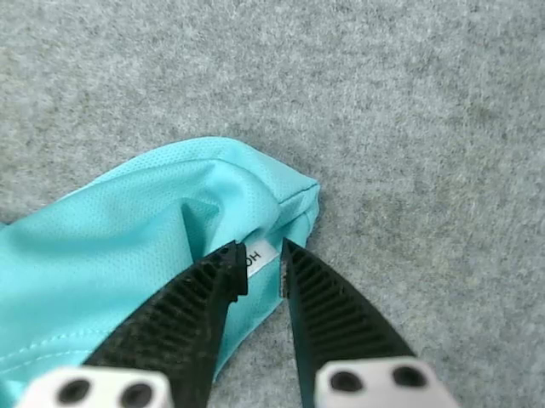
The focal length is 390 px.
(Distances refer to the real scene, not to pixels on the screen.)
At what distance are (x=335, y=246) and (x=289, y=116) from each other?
58 millimetres

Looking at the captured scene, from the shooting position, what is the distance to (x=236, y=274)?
12.4 cm

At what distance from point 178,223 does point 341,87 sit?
0.281ft

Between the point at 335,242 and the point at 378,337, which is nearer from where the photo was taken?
the point at 378,337

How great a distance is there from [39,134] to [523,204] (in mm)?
202

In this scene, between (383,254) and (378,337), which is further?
(383,254)

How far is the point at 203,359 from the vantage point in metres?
0.09

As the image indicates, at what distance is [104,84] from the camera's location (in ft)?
0.52

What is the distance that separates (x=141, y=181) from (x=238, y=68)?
0.197 ft

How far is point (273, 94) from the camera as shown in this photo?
0.519 ft

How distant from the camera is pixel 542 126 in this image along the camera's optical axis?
0.16 meters

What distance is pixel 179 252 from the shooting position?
0.463 feet

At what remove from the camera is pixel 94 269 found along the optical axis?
0.14 metres

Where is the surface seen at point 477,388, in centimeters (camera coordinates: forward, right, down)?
(16.4, 8.9, 8.0)

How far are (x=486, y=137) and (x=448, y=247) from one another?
4.8cm

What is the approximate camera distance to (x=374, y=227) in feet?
0.53

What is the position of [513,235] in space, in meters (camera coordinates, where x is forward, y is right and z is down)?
(0.162, 0.102, 0.015)

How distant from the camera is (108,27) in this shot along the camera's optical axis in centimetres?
16.0

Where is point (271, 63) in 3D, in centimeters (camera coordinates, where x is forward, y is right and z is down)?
(15.8, 0.1, -5.6)

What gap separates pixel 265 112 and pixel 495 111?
3.72 inches
